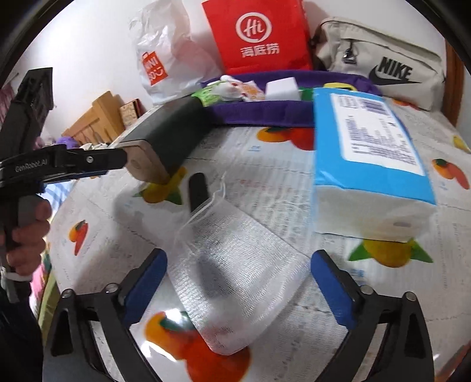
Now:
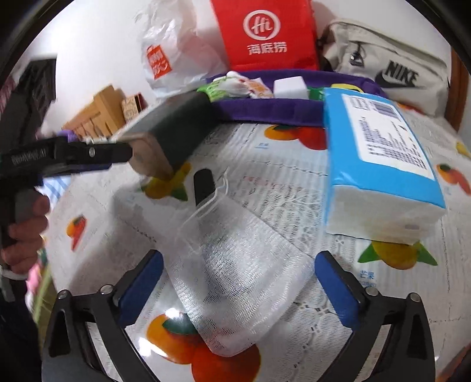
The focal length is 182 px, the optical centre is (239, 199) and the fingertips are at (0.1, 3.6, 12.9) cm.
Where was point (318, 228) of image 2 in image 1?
[307, 228]
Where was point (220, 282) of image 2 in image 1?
[218, 283]
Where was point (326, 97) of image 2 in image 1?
[314, 97]
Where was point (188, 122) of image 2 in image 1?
[184, 125]
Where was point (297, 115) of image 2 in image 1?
[288, 117]
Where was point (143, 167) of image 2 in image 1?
[140, 172]
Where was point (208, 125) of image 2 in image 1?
[202, 130]
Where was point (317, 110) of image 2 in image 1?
[308, 110]
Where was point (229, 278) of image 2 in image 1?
[227, 279]
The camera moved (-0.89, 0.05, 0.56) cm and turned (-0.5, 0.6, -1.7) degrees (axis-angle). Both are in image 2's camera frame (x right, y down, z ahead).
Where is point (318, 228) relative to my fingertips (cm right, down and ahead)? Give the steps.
In image 1: (307, 228)
Lens distortion: too large to triangulate
Depth ~ 12.9 cm
Right of the camera ~ 6.1 cm
Down from the camera ~ 2.2 cm
Offset = (right, down, depth) - fingertips = (6.1, 2.2, 12.9) - (0.1, 3.6, 12.9) = (6.0, -1.4, 0.0) cm
Between the fingers? no
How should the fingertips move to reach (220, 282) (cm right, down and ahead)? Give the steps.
In image 1: (218, 283)
Lens distortion: too large to triangulate
Depth ~ 11.8 cm
Right of the camera ~ -1.3 cm
Down from the camera ~ 5.9 cm
Offset = (right, down, depth) - fingertips = (-1.3, 5.9, 11.8) - (0.1, 3.6, 12.9) = (-1.4, 2.3, -1.1) cm
Between the fingers? no
